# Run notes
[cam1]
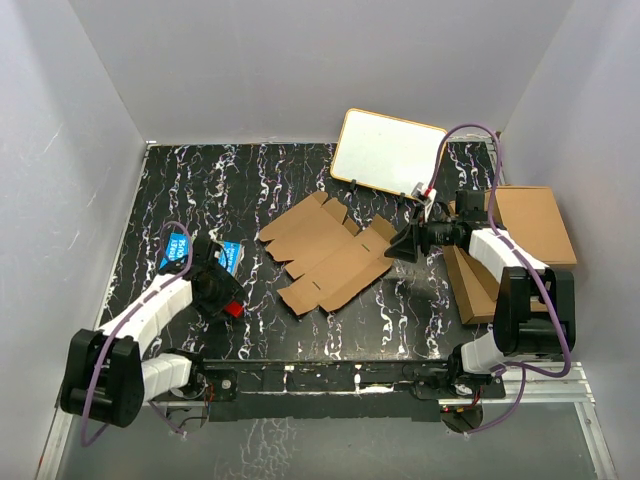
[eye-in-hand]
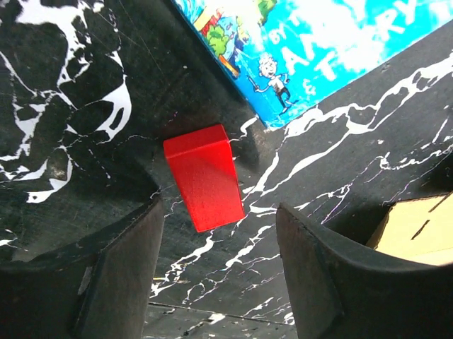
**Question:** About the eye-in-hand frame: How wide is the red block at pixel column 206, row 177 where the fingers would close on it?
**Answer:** Around 28 mm, I'd say.

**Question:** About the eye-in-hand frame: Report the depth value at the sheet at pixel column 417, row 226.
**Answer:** Somewhere near 245 mm.

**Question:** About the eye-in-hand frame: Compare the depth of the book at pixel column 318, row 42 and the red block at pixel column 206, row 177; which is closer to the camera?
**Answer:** Should be the book.

